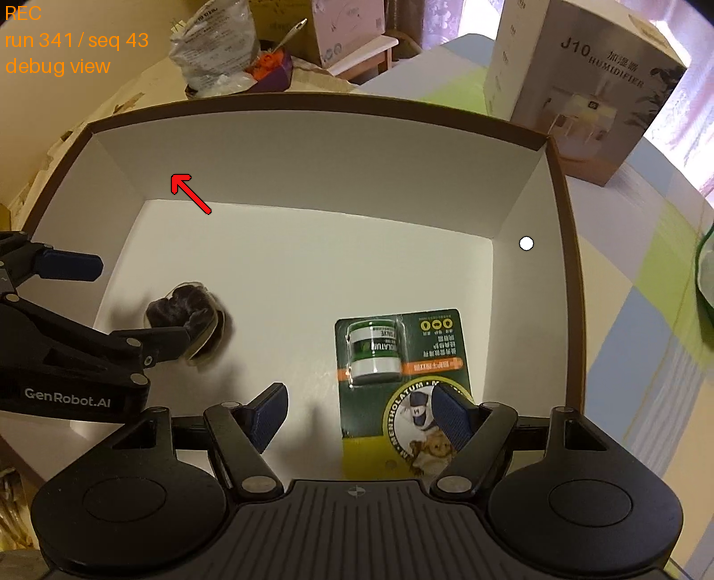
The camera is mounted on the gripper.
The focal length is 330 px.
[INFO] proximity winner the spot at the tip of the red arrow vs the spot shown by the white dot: the spot shown by the white dot
